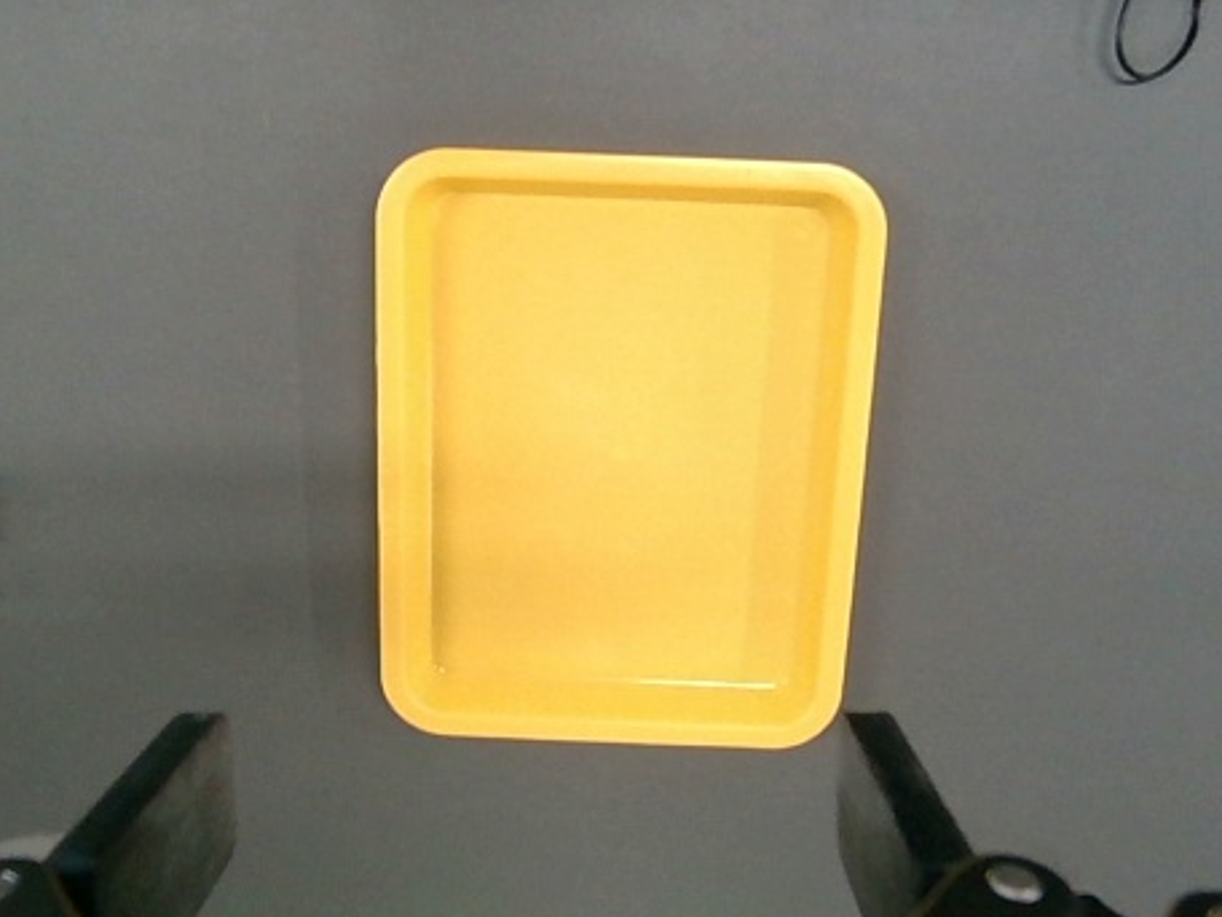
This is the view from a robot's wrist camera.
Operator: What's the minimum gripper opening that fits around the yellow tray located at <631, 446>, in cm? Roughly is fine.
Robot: 27 centimetres, roughly.
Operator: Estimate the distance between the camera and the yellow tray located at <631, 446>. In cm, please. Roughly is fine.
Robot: The yellow tray located at <631, 446> sits about 59 centimetres away.
